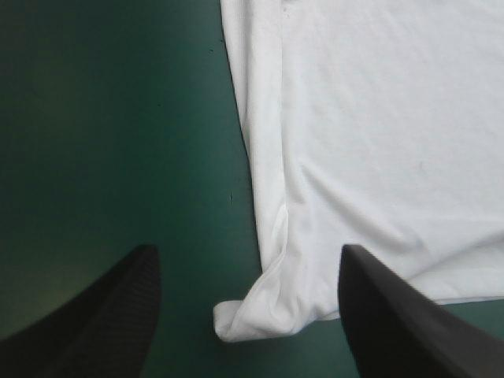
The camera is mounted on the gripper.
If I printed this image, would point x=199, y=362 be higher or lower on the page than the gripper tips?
Lower
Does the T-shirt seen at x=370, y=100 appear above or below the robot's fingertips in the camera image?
Above
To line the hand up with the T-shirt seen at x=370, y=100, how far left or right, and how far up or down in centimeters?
Right 11 cm; up 1 cm
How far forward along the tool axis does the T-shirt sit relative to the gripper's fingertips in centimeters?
24 cm
